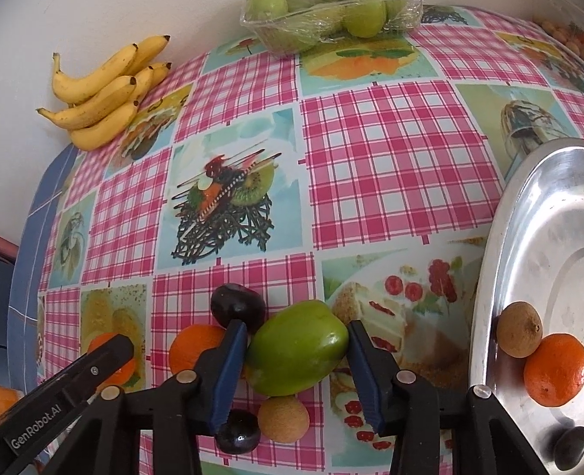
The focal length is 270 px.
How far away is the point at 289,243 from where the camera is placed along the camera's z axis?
0.153 meters

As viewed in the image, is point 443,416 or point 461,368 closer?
point 443,416

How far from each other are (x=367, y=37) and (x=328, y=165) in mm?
173

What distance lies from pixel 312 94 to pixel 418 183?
0.112 m

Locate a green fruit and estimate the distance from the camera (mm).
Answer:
[297,349], 99 mm

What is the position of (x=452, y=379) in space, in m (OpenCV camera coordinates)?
(0.079, 0.068, 0.099)

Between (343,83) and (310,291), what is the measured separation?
0.163 m

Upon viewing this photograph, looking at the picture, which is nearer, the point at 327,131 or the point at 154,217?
the point at 327,131

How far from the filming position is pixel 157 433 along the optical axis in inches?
1.80

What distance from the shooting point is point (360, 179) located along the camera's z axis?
15.3 cm

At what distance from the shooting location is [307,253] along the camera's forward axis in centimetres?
14.7

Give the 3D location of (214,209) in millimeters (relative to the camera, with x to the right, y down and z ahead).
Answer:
(-54, -20, 181)

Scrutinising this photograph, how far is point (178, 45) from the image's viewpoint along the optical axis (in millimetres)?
290

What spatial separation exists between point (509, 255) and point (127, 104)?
415 millimetres

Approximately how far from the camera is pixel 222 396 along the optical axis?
7.0 cm

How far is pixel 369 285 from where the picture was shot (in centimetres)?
13.0

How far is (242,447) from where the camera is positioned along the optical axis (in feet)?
0.331

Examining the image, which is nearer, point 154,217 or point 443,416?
point 443,416

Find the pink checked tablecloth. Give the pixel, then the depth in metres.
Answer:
[391, 176], 0.148 metres

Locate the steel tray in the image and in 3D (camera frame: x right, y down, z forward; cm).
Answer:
[499, 254], at (8.6, 0.5, 8.5)
